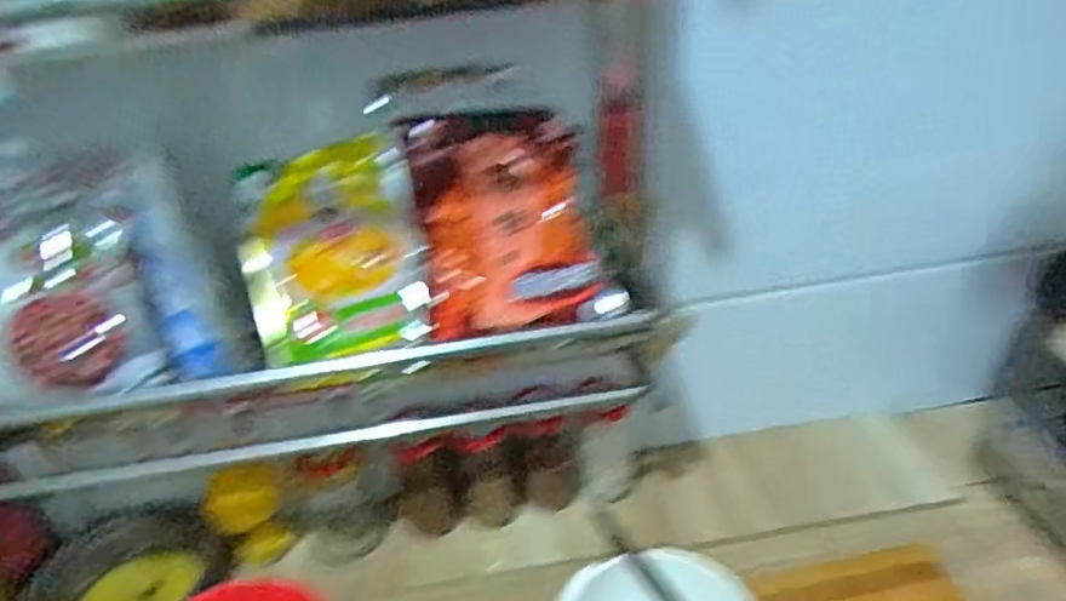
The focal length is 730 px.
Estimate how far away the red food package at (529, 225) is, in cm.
56.4
